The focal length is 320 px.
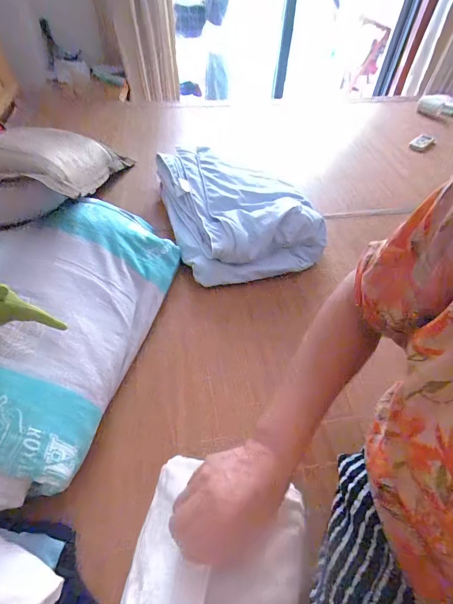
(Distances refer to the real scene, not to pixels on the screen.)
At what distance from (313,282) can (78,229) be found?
0.521m

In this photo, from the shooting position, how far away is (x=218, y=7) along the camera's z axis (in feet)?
4.827

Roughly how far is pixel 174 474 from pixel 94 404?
16.6cm

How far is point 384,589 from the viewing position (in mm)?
320

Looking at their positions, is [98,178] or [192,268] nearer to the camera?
[192,268]

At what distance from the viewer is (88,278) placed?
1.910 ft

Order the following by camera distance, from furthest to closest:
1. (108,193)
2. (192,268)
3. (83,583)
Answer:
1. (108,193)
2. (192,268)
3. (83,583)

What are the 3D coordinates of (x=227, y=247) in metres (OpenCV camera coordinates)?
(0.003, -0.117, 0.699)

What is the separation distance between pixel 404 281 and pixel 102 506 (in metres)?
0.488

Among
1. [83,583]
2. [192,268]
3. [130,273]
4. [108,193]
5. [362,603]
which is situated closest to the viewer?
[362,603]

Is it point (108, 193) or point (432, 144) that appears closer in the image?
point (108, 193)

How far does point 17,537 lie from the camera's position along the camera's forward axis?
0.396 metres

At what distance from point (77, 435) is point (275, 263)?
51.5 cm

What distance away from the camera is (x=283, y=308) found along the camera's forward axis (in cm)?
73.9

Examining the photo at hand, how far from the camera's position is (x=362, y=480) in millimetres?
393

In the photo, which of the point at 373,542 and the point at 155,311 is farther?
the point at 155,311

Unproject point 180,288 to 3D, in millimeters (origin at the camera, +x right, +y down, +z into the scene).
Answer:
(-100, -29, 708)

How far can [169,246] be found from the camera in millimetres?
734

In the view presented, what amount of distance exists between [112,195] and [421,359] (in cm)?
104.1

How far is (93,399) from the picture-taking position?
1.593 ft

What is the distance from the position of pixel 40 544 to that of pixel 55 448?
109 millimetres

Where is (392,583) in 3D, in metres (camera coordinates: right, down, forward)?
(0.165, 0.280, 0.321)

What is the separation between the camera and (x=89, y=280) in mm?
581
